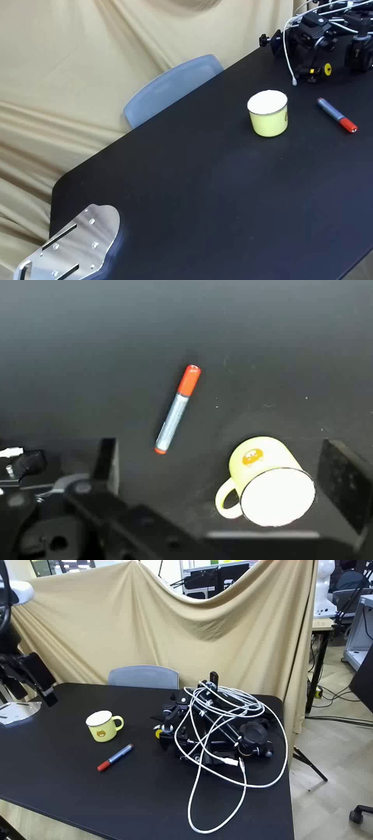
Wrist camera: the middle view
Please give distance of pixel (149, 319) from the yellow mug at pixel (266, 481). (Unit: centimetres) Straight line: 24 centimetres.
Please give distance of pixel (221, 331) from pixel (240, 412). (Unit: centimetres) Straight line: 12 centimetres.
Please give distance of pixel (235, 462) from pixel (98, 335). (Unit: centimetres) Straight line: 25 centimetres.
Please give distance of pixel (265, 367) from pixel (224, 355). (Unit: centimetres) Straight line: 6 centimetres.
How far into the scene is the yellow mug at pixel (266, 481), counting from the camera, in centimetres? Depth: 47 centimetres.
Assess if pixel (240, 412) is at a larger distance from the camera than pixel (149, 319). Yes.
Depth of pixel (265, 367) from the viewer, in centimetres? I'd estimate 49 centimetres.
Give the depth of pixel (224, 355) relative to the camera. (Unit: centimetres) Close to 48 centimetres.
